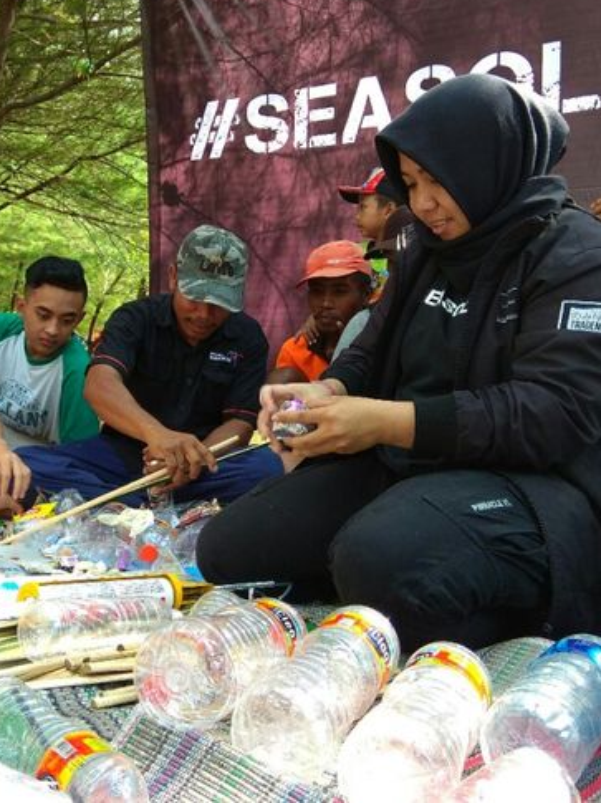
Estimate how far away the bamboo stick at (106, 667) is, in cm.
218.6
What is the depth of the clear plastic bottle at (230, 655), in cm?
204.5
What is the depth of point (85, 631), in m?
2.441
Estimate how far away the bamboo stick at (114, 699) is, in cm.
209.0
